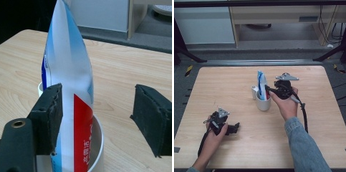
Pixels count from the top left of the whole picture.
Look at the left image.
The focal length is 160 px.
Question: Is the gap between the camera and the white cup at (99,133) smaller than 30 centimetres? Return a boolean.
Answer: true

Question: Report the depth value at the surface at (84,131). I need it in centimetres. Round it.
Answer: 13 centimetres

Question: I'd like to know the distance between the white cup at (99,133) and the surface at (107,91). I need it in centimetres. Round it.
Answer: 17 centimetres

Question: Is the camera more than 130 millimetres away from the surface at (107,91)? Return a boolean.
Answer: true

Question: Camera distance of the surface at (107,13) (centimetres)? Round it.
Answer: 159 centimetres

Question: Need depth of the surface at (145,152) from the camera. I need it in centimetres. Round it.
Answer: 21 centimetres

